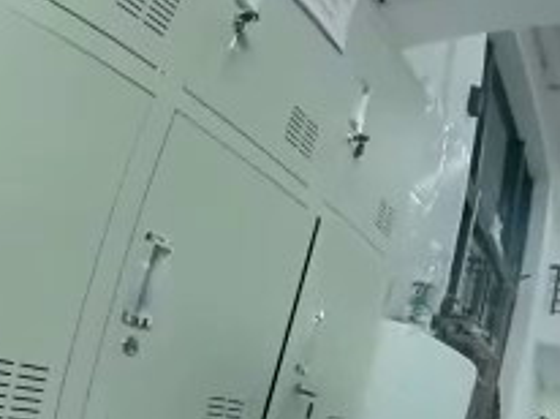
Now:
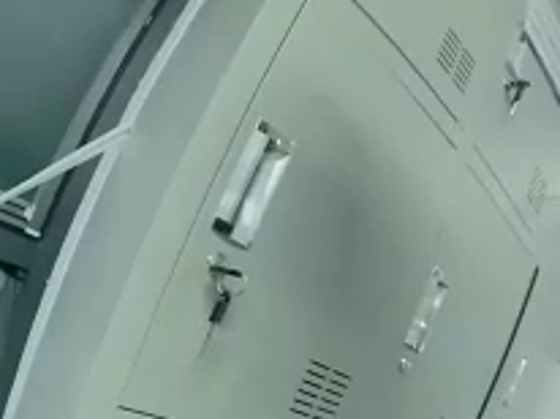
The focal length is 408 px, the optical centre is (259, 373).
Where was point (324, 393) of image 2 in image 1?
[15, 390]
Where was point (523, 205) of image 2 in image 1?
[281, 150]
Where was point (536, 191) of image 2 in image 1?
[301, 133]
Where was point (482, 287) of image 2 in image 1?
[233, 245]
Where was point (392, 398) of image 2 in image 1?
[124, 383]
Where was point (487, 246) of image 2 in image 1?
[230, 199]
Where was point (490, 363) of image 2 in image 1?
[272, 328]
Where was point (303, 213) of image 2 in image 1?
out of view
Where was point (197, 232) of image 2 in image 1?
out of view
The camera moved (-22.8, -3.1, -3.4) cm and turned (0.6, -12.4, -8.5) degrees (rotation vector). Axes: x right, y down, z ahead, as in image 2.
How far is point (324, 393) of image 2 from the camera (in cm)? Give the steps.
In image 1: (15, 390)
Lens distortion: too large to triangulate
Estimated depth ≈ 45.0 cm
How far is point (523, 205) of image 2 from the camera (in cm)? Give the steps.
In image 1: (281, 150)
Lens distortion: too large to triangulate
Estimated depth ≈ 57.2 cm
